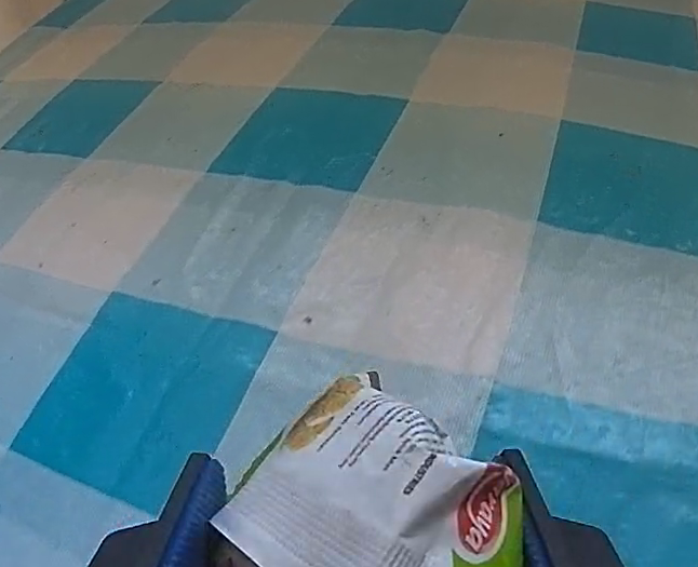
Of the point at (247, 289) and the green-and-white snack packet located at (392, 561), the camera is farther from the point at (247, 289).
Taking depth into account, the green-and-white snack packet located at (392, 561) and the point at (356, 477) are 1.5 cm apart.
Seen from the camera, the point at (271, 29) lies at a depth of 29.7 cm.
